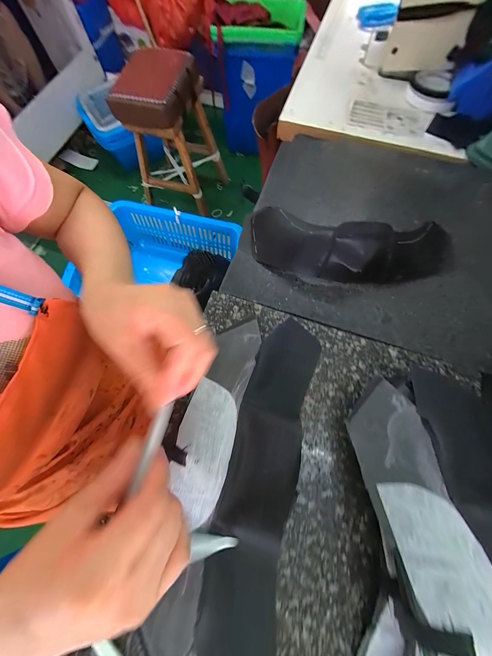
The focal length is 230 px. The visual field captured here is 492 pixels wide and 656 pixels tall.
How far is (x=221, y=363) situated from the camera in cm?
28.4

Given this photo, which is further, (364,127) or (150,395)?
(364,127)

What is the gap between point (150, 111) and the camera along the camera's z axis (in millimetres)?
846

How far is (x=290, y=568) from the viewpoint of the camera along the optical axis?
0.223 metres

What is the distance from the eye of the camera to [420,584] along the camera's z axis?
160 mm

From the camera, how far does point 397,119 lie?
469 mm

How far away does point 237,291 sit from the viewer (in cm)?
32.2

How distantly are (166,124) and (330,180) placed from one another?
797mm

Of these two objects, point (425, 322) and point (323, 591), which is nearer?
point (323, 591)

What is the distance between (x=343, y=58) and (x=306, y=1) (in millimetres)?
1165

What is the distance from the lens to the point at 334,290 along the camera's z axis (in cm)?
32.1

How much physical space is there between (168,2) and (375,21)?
136.4cm

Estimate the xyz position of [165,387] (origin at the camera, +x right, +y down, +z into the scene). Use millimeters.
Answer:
(-54, 40, 159)

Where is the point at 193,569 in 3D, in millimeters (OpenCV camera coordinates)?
(-47, 220, 214)

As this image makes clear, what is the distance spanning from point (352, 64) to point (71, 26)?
5.394ft

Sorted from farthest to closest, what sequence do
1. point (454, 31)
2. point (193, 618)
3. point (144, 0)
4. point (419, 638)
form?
point (144, 0)
point (454, 31)
point (193, 618)
point (419, 638)

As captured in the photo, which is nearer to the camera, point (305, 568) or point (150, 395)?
point (150, 395)

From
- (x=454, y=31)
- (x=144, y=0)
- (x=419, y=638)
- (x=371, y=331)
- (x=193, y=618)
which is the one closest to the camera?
(x=419, y=638)

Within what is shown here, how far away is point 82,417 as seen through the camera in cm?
30.4

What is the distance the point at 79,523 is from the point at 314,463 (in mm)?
209

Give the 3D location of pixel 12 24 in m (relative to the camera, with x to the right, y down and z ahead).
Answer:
(-1.126, -1.469, 1.129)

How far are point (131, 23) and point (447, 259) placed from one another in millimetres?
2111

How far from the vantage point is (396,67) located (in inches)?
18.69
